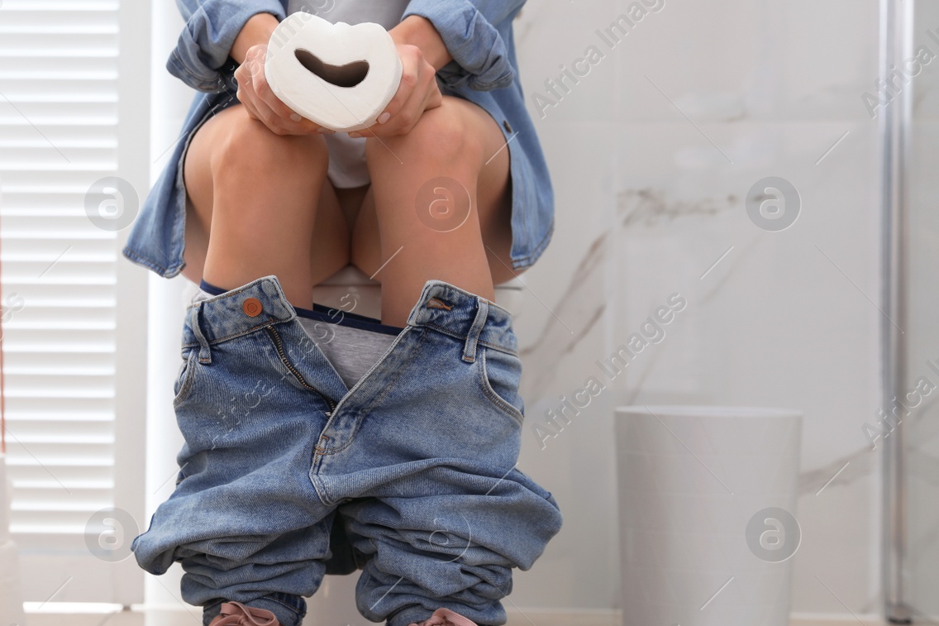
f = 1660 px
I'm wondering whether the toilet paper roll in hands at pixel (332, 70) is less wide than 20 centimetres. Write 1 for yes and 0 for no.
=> 1
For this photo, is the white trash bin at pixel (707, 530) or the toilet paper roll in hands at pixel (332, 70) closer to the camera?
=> toilet paper roll in hands
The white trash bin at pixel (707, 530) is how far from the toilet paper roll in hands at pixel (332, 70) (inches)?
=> 29.4
